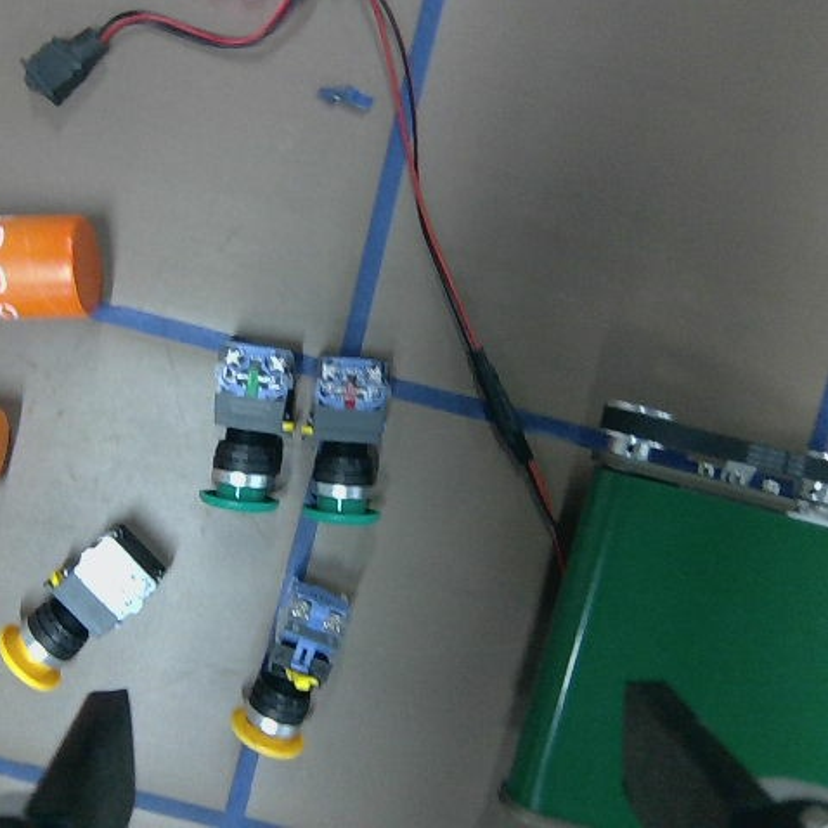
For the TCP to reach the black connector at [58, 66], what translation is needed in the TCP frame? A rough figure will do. 5in left, 8in up, 9in forward.
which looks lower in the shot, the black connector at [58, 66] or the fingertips The fingertips.
